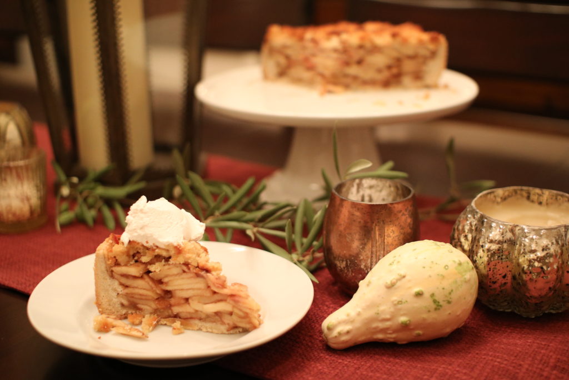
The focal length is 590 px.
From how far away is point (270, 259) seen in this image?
661 mm

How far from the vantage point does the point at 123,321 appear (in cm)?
59

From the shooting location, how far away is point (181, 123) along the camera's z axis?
103 cm

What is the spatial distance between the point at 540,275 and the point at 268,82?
0.67m

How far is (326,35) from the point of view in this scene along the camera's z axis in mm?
1061

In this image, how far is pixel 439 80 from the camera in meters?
1.11

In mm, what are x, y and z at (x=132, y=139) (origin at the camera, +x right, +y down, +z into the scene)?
(-261, -86, 1005)

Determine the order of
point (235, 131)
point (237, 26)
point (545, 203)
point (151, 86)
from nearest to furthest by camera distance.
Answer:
point (545, 203)
point (151, 86)
point (235, 131)
point (237, 26)

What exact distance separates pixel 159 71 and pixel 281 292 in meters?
0.53

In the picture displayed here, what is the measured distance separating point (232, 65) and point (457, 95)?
1.02 m

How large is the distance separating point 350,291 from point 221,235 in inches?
7.7

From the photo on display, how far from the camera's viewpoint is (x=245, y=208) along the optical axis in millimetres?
855

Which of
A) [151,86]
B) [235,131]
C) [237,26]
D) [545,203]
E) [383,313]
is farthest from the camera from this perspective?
[237,26]

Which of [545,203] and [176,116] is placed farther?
[176,116]

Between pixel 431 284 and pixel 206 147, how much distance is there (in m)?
0.94

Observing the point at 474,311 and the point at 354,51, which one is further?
the point at 354,51

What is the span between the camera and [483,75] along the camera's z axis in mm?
1873

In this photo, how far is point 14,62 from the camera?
91.9 inches

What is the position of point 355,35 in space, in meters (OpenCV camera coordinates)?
(0.13, -0.28, 1.04)

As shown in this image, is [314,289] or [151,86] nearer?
[314,289]

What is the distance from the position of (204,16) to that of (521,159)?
31.0 inches

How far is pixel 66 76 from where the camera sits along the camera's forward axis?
3.28 feet

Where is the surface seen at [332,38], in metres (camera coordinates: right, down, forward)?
(0.09, -0.27, 1.05)
